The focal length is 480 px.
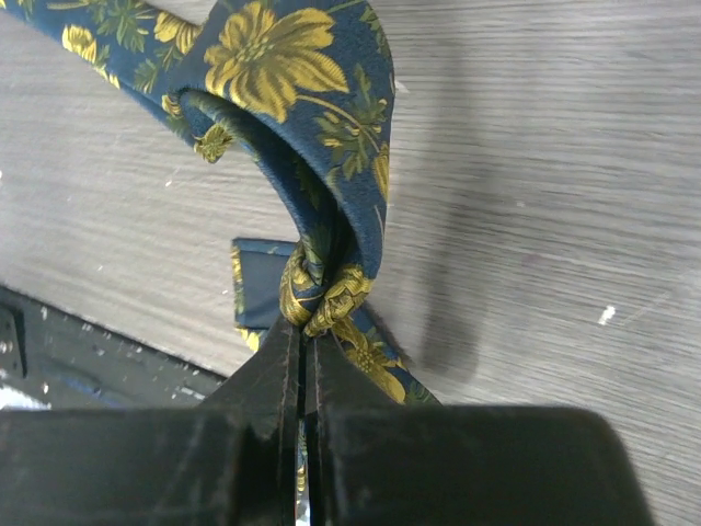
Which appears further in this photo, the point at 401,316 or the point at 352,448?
the point at 401,316

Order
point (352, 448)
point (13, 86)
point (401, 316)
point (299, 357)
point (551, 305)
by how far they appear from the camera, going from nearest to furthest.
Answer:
point (352, 448) < point (299, 357) < point (551, 305) < point (401, 316) < point (13, 86)

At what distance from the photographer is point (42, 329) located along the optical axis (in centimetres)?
38.0

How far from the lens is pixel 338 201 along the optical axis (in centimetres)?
10.7

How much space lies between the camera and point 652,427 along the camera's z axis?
19.3cm

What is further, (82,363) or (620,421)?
(82,363)

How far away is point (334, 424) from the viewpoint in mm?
38

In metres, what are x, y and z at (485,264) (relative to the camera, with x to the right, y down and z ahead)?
(0.057, 0.001, 0.205)

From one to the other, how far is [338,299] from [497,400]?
0.133m

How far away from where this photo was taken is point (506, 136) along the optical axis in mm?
188

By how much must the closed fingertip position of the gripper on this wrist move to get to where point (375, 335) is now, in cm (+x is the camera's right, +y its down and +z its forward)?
(2.6, 1.5, 7.9)

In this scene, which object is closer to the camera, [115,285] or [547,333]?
[547,333]

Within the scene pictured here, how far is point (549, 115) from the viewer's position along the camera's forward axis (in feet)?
0.591

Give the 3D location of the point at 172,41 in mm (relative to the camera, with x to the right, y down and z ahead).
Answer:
(-90, -112, 233)

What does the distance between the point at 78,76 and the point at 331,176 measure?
10.30 inches

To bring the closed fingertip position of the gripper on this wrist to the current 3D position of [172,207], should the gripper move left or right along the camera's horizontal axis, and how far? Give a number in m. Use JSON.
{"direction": "left", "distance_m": 0.092}

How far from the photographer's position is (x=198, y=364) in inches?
11.98

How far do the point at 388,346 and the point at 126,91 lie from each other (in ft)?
0.654

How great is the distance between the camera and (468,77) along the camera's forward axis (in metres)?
0.188

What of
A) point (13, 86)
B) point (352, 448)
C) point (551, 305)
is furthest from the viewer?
point (13, 86)

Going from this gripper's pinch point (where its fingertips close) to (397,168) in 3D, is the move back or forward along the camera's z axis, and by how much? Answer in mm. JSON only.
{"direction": "forward", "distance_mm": 62}

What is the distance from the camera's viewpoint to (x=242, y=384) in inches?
3.46

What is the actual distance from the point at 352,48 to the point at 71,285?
1.049 feet

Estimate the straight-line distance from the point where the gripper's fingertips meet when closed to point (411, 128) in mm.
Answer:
102

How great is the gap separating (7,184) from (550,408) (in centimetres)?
42.8

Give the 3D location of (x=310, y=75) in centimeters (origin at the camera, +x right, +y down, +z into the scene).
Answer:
(-0.9, -4.3, 10.8)
